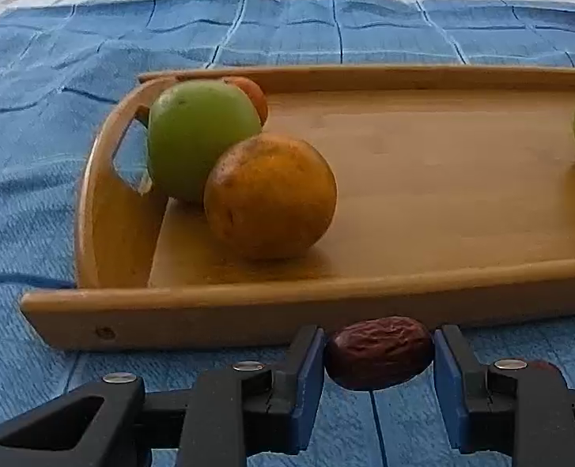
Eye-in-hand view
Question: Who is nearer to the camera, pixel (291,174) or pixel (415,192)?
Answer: Pixel (291,174) sits closer.

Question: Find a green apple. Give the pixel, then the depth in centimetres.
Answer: (196,142), 26 centimetres

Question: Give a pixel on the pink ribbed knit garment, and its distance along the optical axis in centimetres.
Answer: I can't answer that: there isn't a pink ribbed knit garment in the photo.

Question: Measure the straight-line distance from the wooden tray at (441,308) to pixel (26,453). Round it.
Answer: 17 centimetres or so.

